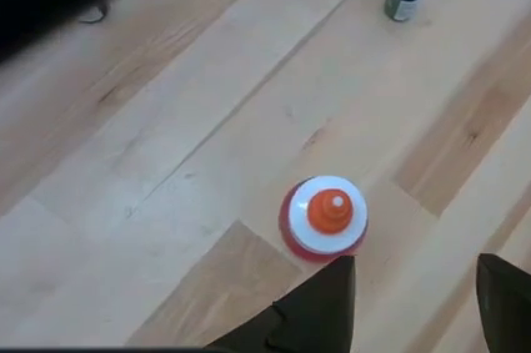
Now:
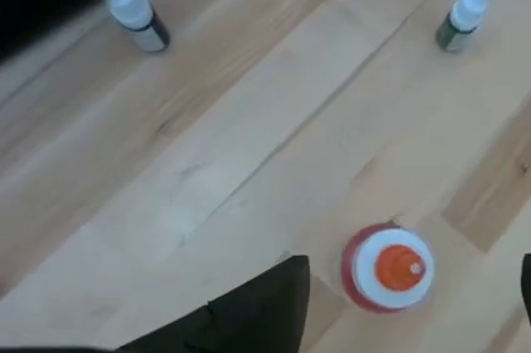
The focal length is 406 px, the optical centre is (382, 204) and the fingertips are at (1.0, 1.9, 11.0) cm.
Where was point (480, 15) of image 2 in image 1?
out of view
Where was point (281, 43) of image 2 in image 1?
[226, 12]
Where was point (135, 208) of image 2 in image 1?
[78, 181]
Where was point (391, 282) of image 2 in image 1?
[322, 226]
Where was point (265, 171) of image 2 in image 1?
[212, 142]
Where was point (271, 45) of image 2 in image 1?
[217, 14]
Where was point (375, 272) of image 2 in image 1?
[306, 217]
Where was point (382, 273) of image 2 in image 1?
[313, 217]
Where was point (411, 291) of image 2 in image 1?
[342, 232]
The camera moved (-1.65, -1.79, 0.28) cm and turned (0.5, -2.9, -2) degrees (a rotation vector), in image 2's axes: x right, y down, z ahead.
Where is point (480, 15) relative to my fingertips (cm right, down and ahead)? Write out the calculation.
Same point in image 1: out of view, so can't triangulate
Depth by eye ≈ 22.8 cm
Right of the camera = (x - centre x) * depth / focal length = (480 - 382) * 22.8 / 406 = 5.5 cm
Down from the camera = (y - centre y) * depth / focal length = (15 - 204) * 22.8 / 406 = -10.6 cm
From the fingertips = (right, down, depth) - fingertips = (5.5, -10.6, 22.8) - (1.0, 1.9, 11.0) = (4.5, -12.5, 11.8) cm
Is that point where the fingertips would close? no
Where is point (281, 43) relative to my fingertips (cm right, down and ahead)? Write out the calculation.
Same point in image 1: (226, 12)
Lens distortion: small
Corrected for the turn = (226, 12) rotated by (-0.5, 2.9, 2) degrees = (256, 15)
Disparity in y = 15 - 43 = -28 px
Pixels from centre = 15 - 204 = -189 px
Depth = (focal length * move down - pixels from centre * move ahead) / disparity = (406 * (-1.79) - (-189) * 0.28) / (-28) = (-726.74 - (-52.92)) / (-28) = -673.82 / (-28) = 24.1 cm
Right of the camera = (x - centre x) * depth / focal length = (281 - 382) * 24.1 / 406 = -6.0 cm
Down from the camera = (y - centre y) * depth / focal length = (43 - 204) * 24.1 / 406 = -9.6 cm
From the fingertips = (right, down, depth) - fingertips = (-6.0, -9.6, 24.1) - (1.0, 1.9, 11.0) = (-7.0, -11.5, 13.1) cm
Is that point where the fingertips would close? no
